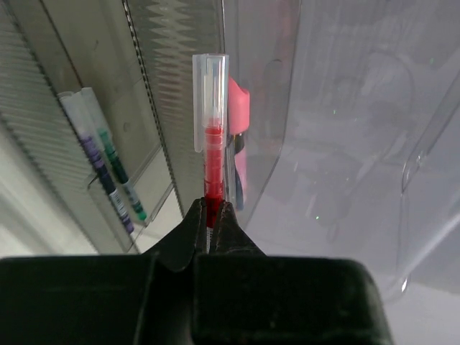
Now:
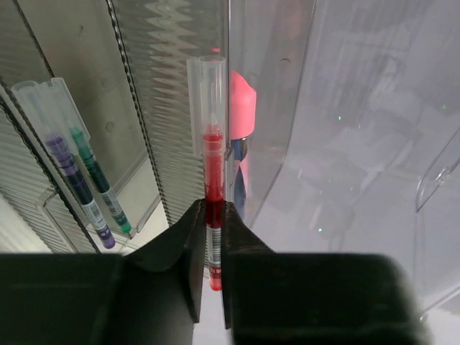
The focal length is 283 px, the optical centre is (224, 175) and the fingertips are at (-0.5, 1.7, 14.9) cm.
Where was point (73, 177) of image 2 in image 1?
[100, 169]
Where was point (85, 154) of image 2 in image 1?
[108, 150]
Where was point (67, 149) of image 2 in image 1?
[96, 146]
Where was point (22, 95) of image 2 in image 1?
[65, 103]
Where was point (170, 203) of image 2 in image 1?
[181, 192]
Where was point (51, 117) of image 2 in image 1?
[84, 120]
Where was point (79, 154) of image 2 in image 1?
[104, 150]
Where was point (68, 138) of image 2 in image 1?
[96, 136]
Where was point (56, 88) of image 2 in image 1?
[86, 96]
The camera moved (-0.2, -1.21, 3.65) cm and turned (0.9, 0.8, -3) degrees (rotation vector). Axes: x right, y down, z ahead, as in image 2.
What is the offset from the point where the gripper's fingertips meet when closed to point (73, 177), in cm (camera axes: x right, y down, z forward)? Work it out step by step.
Same point in image 1: (100, 169)
Lens distortion: small
Without the rotation = (100, 169) rotated by (-0.9, -0.8, 3) degrees = (96, 167)
Parallax in x = 96 - 73 = 23 px
Pixels from centre = 96 - 224 = -128 px
Depth = (focal length * move right - pixels from centre * move ahead) / parallax = (283 * (-0.2) - (-128) * 3.65) / 23 = (-56.6 - (-467.2)) / 23 = 410.6 / 23 = 17.9 cm
Right of the camera = (x - centre x) * depth / focal length = (73 - 224) * 17.9 / 283 = -9.6 cm
Down from the camera = (y - centre y) * depth / focal length = (177 - 175) * 17.9 / 283 = 0.1 cm
Offset = (right, down, depth) - fingertips = (-9.6, 0.1, 17.9) - (-0.5, 1.7, 14.9) = (-9.1, -1.6, 3.0) cm
Between the fingers? no
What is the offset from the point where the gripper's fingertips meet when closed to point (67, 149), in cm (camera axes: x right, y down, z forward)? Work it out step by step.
Same point in image 1: (96, 146)
Lens distortion: small
Without the rotation = (96, 146) rotated by (-0.9, -0.8, 3) degrees = (93, 144)
Parallax in x = 93 - 67 = 26 px
Pixels from centre = 93 - 224 = -131 px
Depth = (focal length * move right - pixels from centre * move ahead) / parallax = (283 * (-0.2) - (-131) * 3.65) / 26 = (-56.6 - (-478.15)) / 26 = 421.55 / 26 = 16.2 cm
Right of the camera = (x - centre x) * depth / focal length = (67 - 224) * 16.2 / 283 = -9.0 cm
Down from the camera = (y - centre y) * depth / focal length = (149 - 175) * 16.2 / 283 = -1.5 cm
Offset = (right, down, depth) - fingertips = (-9.0, -1.5, 16.2) - (-0.5, 1.7, 14.9) = (-8.5, -3.2, 1.3) cm
Between the fingers? no
